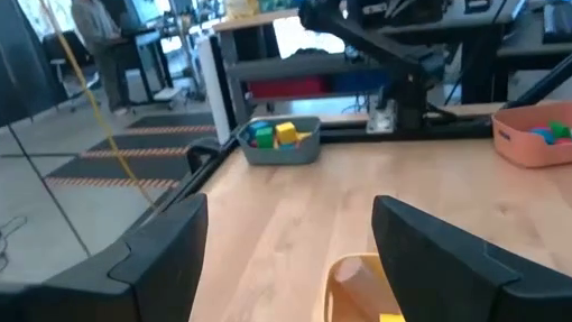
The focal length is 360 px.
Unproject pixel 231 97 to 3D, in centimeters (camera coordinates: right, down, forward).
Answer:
(-41.8, -48.7, 273.6)

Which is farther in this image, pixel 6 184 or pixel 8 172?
pixel 8 172

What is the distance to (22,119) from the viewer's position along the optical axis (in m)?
4.23

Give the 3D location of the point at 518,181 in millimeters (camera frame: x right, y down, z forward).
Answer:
(325, 28, 532)

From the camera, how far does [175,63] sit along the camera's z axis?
4277mm

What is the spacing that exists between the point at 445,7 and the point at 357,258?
1.199ft

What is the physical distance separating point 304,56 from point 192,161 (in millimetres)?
1836

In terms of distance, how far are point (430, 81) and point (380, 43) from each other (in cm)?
10.9

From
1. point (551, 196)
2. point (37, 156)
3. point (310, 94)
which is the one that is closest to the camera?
point (551, 196)

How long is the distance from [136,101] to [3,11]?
1796 millimetres

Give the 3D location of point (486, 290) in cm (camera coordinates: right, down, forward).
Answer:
(3.3, 2.2, 6.4)

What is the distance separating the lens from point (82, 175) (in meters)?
2.94

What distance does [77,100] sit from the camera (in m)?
4.91

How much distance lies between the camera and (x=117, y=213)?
7.585 feet

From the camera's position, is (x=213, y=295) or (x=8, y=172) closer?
(x=213, y=295)

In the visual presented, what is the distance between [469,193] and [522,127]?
0.20 m

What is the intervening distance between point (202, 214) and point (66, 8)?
4639mm

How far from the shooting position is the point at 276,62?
97.57 inches

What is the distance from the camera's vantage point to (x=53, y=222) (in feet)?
7.65

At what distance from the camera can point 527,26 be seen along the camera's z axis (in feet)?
3.80

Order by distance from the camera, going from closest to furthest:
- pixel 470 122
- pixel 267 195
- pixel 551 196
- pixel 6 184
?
pixel 551 196 < pixel 267 195 < pixel 470 122 < pixel 6 184

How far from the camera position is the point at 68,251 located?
2005 millimetres
